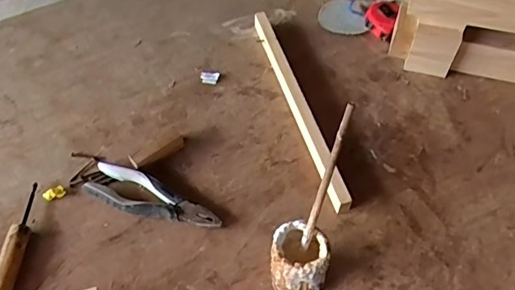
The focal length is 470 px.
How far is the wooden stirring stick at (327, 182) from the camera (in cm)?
50.9
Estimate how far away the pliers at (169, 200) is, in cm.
63.8
